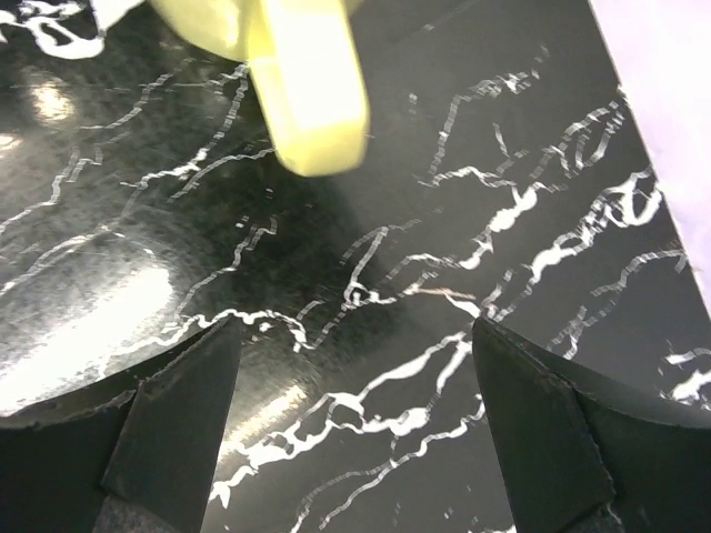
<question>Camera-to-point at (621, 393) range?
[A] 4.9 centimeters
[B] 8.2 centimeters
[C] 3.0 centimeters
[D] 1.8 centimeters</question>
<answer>B</answer>
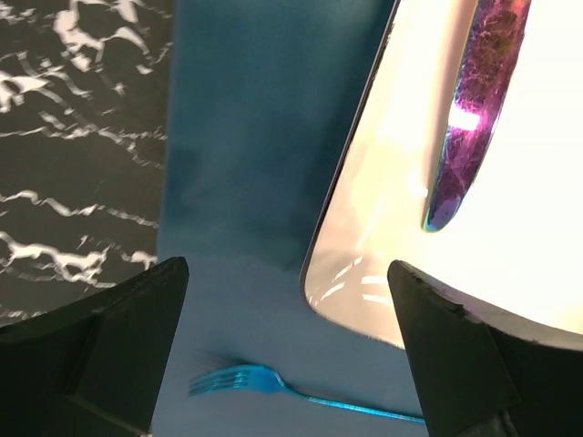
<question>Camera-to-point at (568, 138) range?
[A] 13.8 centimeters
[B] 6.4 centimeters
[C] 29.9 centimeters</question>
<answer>A</answer>
